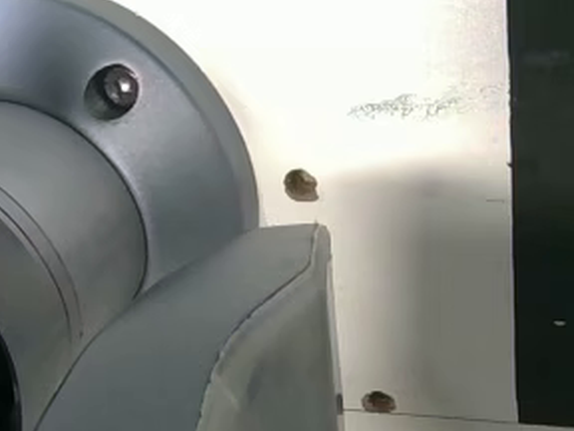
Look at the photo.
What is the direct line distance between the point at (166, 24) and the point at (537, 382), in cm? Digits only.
13.2

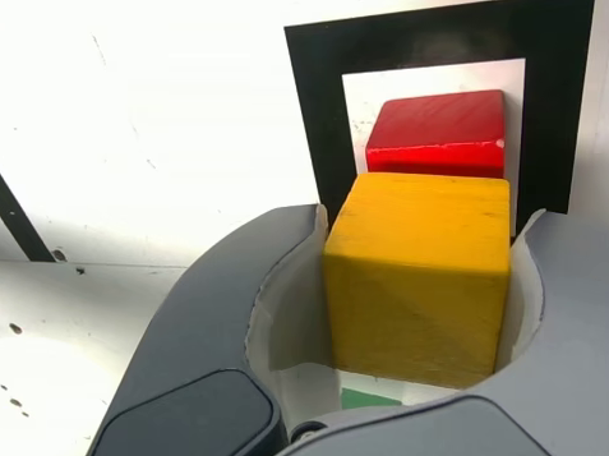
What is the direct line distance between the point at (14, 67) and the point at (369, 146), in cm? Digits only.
16.6

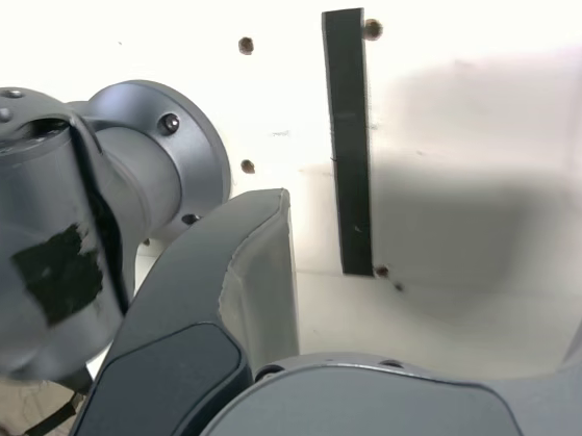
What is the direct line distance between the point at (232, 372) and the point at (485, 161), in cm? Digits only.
18.0

